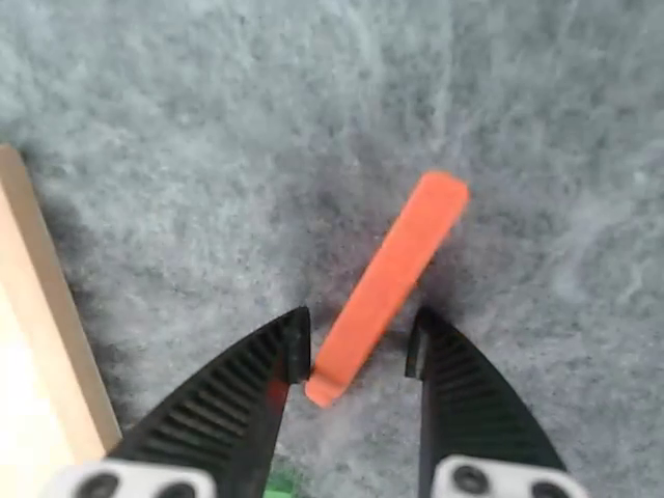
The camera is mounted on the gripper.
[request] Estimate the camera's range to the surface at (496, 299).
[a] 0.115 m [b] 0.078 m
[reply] [a] 0.115 m
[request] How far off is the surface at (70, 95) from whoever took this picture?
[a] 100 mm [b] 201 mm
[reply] [a] 100 mm
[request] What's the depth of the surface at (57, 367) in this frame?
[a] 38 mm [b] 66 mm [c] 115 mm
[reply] [c] 115 mm
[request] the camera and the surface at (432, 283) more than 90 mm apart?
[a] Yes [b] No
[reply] [a] Yes
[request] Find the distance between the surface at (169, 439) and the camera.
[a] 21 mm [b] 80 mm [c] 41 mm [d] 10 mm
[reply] [b] 80 mm
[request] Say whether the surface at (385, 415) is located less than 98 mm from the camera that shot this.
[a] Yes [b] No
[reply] [b] No
